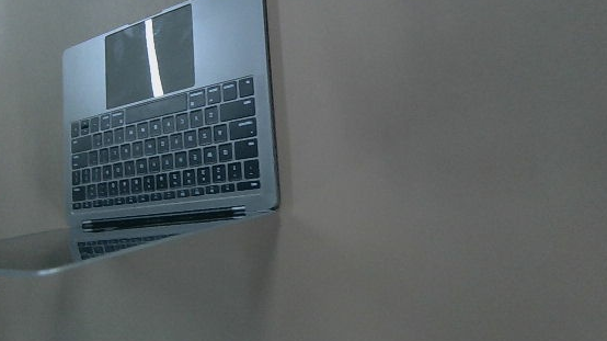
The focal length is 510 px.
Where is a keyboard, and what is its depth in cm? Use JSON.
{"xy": [185, 145], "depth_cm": 49.0}
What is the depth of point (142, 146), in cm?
52.4
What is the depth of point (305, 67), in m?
0.434
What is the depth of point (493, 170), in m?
0.344
